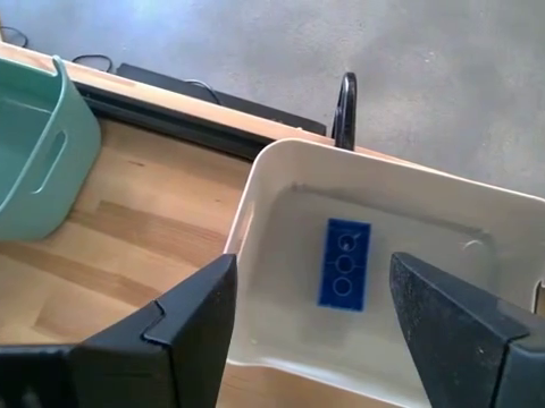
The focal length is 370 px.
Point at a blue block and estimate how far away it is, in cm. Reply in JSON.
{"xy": [348, 232], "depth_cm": 28.2}
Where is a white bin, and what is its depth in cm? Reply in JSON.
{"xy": [486, 231], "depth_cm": 28.0}
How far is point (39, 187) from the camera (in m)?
0.258
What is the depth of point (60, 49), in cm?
138.1
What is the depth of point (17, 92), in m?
0.341
